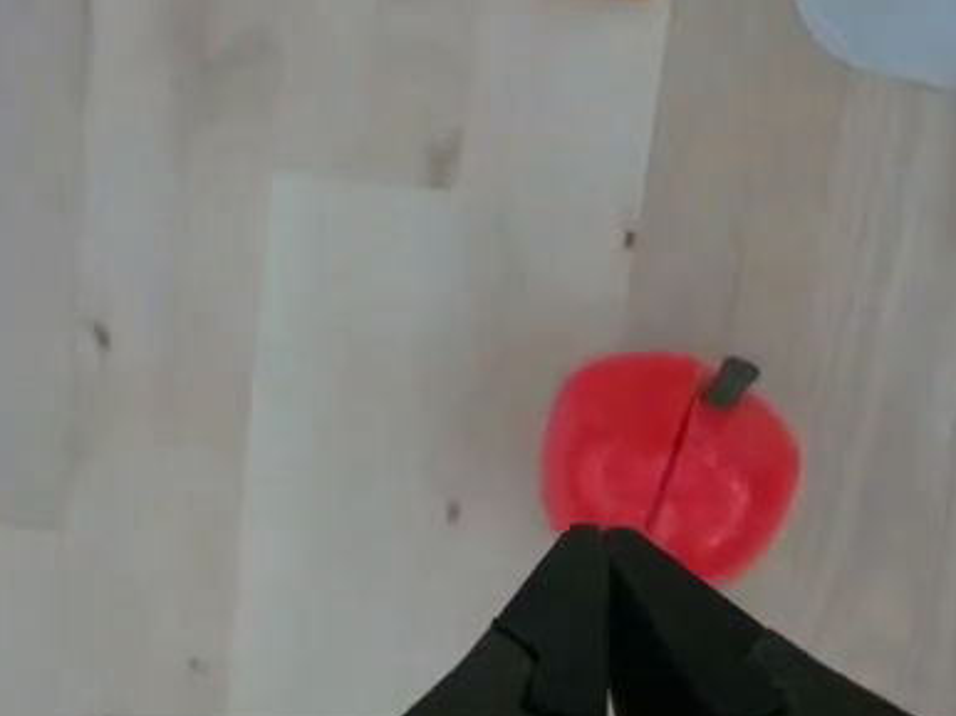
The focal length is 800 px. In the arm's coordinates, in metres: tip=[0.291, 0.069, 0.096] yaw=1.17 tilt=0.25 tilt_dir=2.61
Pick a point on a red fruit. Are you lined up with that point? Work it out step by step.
Red fruit: at (672, 462)
Going straight down, the gripper lands at: (576, 489)
Offset right in the picture ≈ 0.020 m
Offset up in the picture ≈ 0.006 m
Picture right, in the arm's axes = (cos(yaw), sin(yaw)) = (cos(1.17), sin(1.17)) = (0.390, 0.921)
Picture up, in the arm's axes = (-sin(yaw), cos(yaw)) = (-0.921, 0.390)
Move = offset right × picture right + offset up × picture up = 0.020 × (0.390, 0.921) + 0.006 × (-0.921, 0.390) = (0.002, 0.021) m
Goal = tip + move = (0.291, 0.069) + (0.002, 0.021) = (0.293, 0.090) m
Length of the move = √(0.002² + 0.021²) = 0.021 m
Lined up (within 0.02 m)? 0.021 ≥ 0.02, so no
